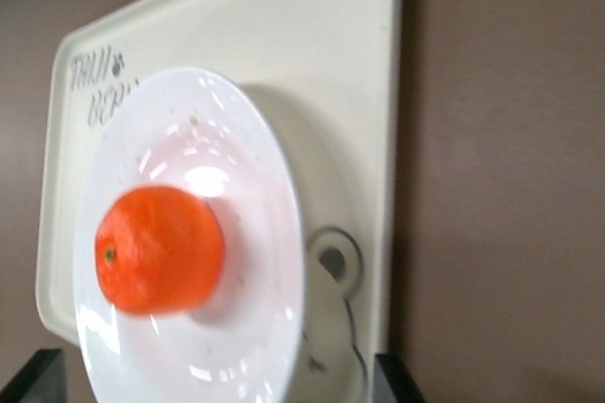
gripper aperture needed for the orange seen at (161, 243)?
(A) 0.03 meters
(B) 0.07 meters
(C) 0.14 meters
B
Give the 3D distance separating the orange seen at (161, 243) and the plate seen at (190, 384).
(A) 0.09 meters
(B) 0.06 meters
A
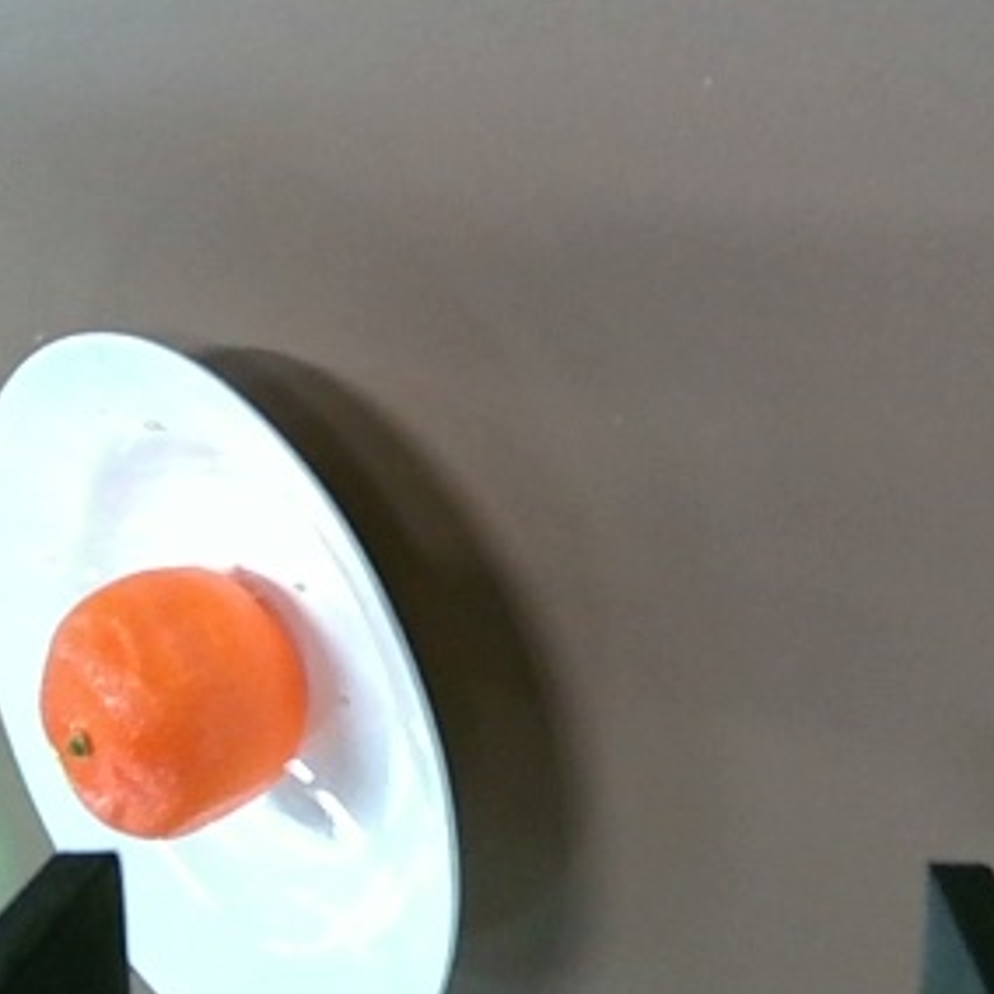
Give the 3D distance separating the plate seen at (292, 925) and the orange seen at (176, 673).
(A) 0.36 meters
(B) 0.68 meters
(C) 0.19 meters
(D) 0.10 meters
D
